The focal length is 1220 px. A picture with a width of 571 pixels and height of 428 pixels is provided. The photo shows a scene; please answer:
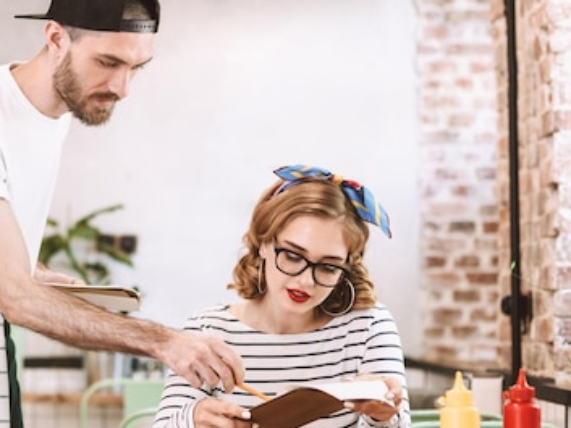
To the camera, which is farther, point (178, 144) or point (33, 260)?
point (178, 144)

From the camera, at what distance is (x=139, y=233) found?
17.2ft

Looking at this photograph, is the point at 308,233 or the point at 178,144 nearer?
the point at 308,233

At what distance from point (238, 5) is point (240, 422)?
11.8 ft

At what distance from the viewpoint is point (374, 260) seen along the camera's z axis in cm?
532

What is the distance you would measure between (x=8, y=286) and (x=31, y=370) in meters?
3.07

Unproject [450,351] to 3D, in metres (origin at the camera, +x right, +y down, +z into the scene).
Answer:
(0.69, 0.58, 5.20)

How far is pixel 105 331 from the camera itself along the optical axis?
6.95 ft

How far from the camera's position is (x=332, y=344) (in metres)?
2.37

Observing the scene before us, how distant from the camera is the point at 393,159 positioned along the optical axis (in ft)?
17.5

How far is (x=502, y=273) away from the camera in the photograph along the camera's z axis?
13.4ft

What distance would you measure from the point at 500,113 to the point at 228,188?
1514 millimetres

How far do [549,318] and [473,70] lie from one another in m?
2.20

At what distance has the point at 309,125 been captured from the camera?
536 centimetres

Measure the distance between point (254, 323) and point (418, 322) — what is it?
9.78 ft

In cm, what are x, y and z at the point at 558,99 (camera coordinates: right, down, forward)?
(71, -30, 320)

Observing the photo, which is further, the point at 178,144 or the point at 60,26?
the point at 178,144

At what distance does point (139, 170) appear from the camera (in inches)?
208

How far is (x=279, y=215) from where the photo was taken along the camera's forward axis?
234cm

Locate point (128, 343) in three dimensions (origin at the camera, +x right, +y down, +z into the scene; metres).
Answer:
(-0.27, 0.22, 2.10)

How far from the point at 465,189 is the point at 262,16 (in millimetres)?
1160
